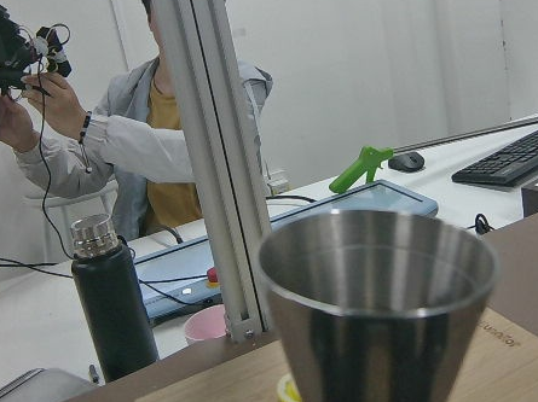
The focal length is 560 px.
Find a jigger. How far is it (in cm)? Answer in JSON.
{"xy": [364, 332], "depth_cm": 14.8}
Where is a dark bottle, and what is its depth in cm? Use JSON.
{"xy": [104, 269], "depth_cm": 66.6}
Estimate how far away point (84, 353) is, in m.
0.817
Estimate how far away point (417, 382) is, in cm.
15.4
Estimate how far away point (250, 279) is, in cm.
57.7
